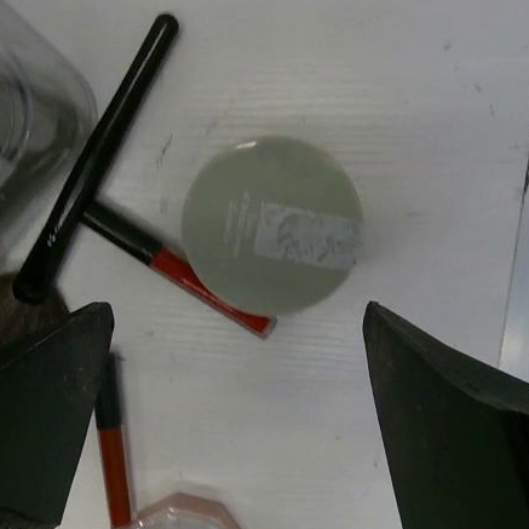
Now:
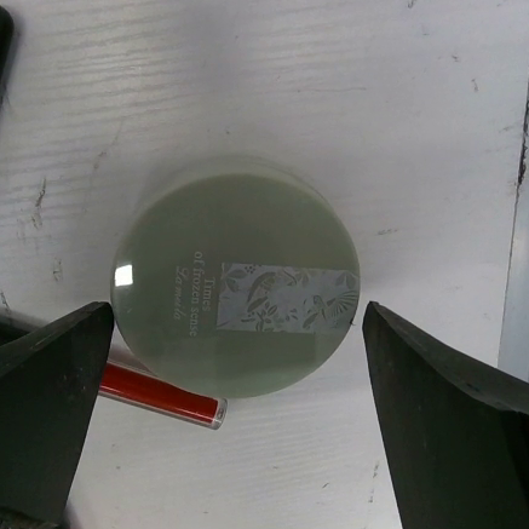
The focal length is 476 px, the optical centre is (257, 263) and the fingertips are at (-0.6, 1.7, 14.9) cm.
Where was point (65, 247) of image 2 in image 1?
[174, 185]
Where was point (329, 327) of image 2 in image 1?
[337, 263]
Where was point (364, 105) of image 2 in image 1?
[405, 115]
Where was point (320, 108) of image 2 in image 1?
[371, 112]
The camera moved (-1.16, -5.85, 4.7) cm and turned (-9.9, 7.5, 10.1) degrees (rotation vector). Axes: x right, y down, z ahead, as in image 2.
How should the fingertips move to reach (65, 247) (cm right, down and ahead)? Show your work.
Match in image 1: (174, 185)
Lens distortion: small
Without the rotation = (174, 185) rotated by (9.9, -7.5, -10.1) degrees = (82, 116)
Shift in y = 116 - 247 = -131 px
Pixels from centre = 116 - 263 = -147 px
Depth = (focal length * move down - pixels from centre * move ahead) / shift = (476 * (-5.85) - (-147) * 4.7) / (-131) = (-2784.6 - (-690.9)) / (-131) = -2093.7 / (-131) = 16.0 cm
Right of the camera = (x - centre x) * depth / focal length = (65 - 257) * 16.0 / 476 = -6.5 cm
Down from the camera = (y - centre y) * depth / focal length = (247 - 263) * 16.0 / 476 = -0.5 cm
Offset = (right, down, depth) - fingertips = (-6.5, -0.5, 16.0) - (-0.6, 1.7, 14.9) = (-5.9, -2.2, 1.1) cm
Would the fingertips close on that exact spot? no
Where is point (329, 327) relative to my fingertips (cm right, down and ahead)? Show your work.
Match in image 1: (337, 263)
Lens distortion: small
Without the rotation = (337, 263) rotated by (9.9, -7.5, -10.1) degrees = (266, 172)
Shift in y = 172 - 327 = -155 px
Pixels from centre = 172 - 263 = -91 px
Depth = (focal length * move down - pixels from centre * move ahead) / shift = (476 * (-5.85) - (-91) * 4.7) / (-155) = (-2784.6 - (-427.7)) / (-155) = -2356.9 / (-155) = 15.2 cm
Right of the camera = (x - centre x) * depth / focal length = (329 - 257) * 15.2 / 476 = 2.3 cm
Down from the camera = (y - centre y) * depth / focal length = (327 - 263) * 15.2 / 476 = 2.0 cm
Offset = (right, down, depth) - fingertips = (2.3, 2.0, 15.2) - (-0.6, 1.7, 14.9) = (2.9, 0.3, 0.3) cm
Would the fingertips close on that exact spot? maybe
